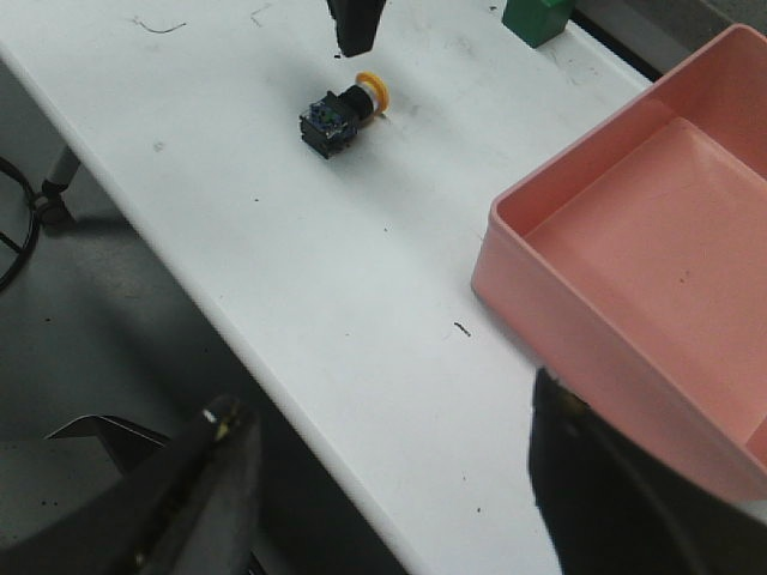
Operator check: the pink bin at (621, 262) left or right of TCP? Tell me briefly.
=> Pretty sure it's right.
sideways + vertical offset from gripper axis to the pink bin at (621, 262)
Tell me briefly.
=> Shift 189 millimeters to the right and 89 millimeters down.
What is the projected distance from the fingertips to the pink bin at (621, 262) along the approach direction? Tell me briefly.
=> 354 millimeters or so.
